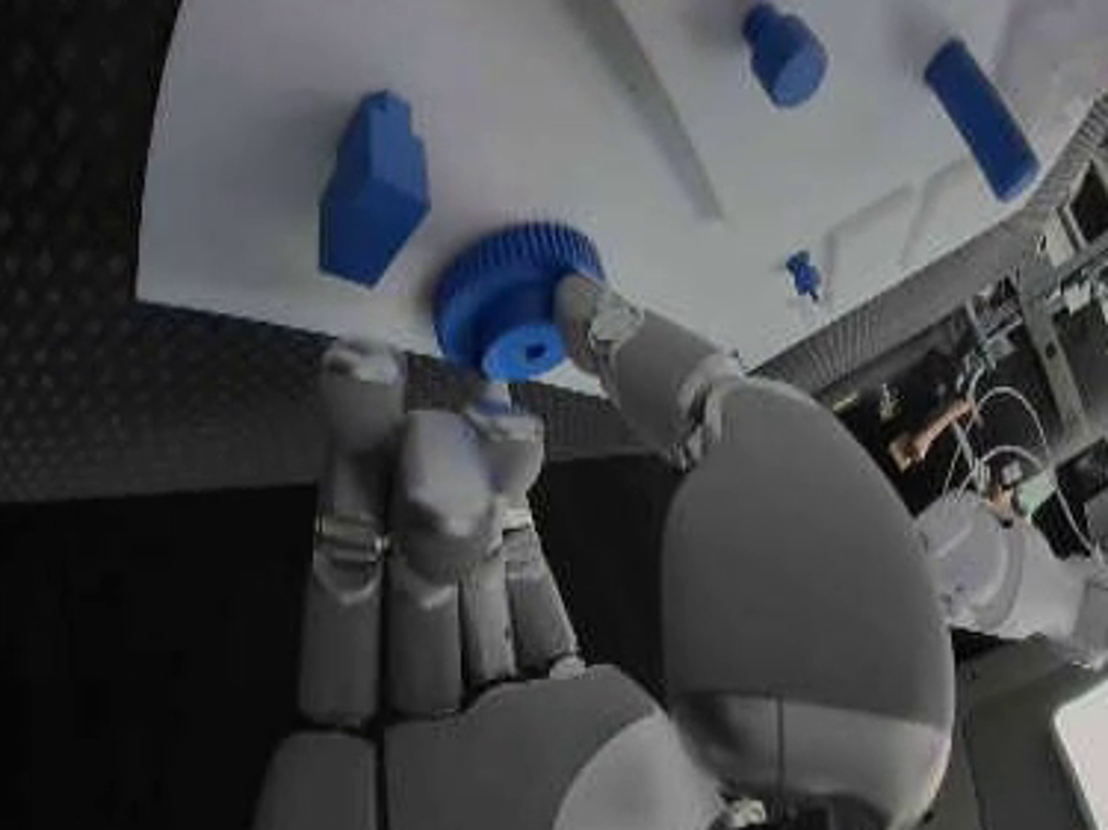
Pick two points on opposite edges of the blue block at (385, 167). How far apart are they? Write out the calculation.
True size ≈ 3.1 cm
Endpoints: (349, 282), (406, 102)
Size in the image = √((406 − 349)² + (282 − 102)²) = 189 px
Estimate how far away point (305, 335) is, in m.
0.119
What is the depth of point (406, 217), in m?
0.061
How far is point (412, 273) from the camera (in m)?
0.111
